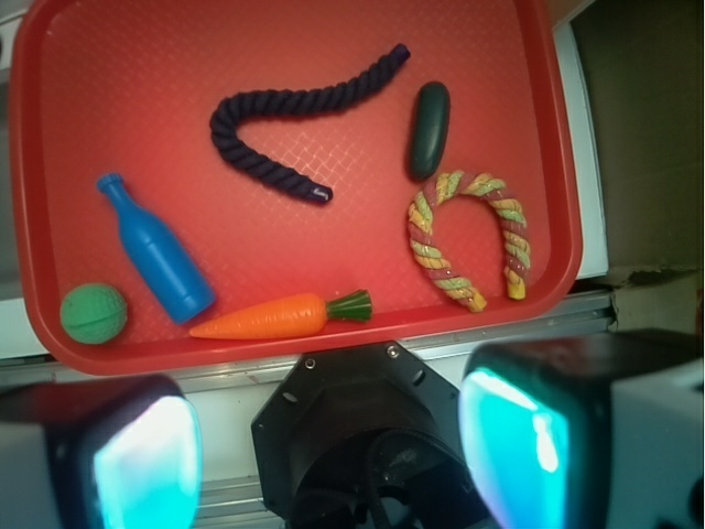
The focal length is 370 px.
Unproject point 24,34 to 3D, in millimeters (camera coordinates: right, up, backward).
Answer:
(-213, 161, -217)

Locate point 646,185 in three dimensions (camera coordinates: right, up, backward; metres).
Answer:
(0.227, 0.061, -0.246)

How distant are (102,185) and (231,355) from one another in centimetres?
13.5

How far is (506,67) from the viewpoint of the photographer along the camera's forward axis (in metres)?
0.259

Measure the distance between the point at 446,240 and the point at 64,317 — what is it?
0.854ft

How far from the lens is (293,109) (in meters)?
0.236

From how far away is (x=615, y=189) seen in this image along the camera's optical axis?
0.892 ft

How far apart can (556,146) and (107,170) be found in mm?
318

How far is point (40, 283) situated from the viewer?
0.744 ft

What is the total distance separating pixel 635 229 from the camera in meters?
0.262

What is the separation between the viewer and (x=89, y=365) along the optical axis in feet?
0.755

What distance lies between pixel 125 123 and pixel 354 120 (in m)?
0.155

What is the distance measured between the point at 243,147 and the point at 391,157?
3.94 inches

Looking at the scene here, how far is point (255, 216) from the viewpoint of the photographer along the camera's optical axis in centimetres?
24.5

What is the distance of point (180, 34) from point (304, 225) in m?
0.156

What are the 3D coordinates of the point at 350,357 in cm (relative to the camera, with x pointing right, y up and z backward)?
(1.1, -6.0, -24.7)

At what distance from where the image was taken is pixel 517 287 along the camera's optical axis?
0.847 ft

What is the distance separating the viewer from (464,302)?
25.4cm
